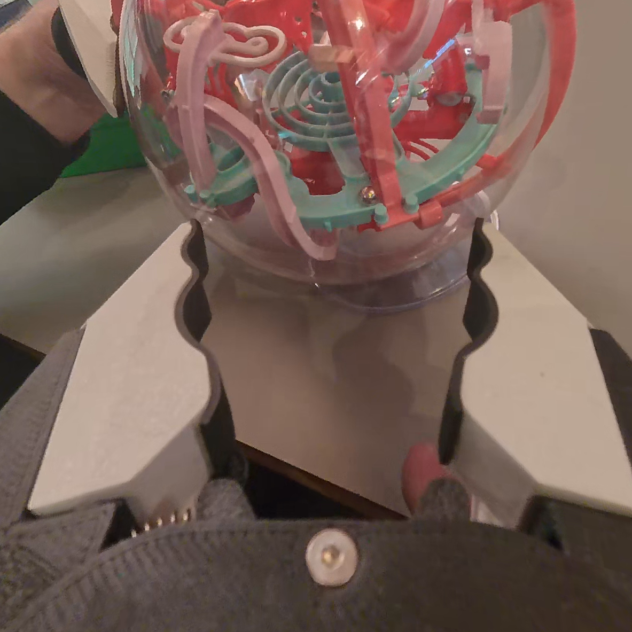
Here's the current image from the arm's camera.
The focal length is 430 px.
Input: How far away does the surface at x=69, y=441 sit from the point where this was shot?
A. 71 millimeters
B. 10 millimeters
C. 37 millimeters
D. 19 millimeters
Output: A
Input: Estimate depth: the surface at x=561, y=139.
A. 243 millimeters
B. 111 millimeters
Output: A
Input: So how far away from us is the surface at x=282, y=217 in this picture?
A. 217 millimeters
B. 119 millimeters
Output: B
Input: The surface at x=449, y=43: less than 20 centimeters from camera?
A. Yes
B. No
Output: A
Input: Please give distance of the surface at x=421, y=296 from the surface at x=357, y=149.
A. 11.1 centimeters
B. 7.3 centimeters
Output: A
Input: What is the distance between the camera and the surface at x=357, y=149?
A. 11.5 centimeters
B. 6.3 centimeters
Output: A
